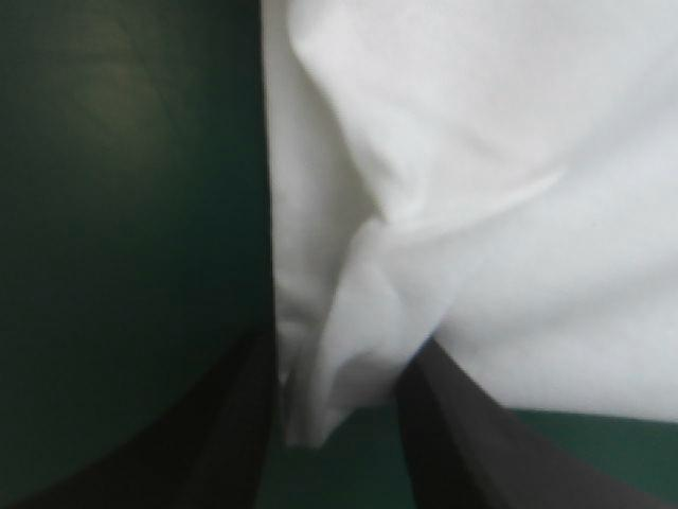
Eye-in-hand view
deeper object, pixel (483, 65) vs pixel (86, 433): Pixel (86, 433)
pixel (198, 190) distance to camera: 11 centimeters
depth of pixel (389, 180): 10 centimeters
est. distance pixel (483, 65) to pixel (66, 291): 11 centimeters
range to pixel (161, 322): 13 centimeters
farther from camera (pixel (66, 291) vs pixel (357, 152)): Pixel (66, 291)
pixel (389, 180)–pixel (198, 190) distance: 4 centimeters
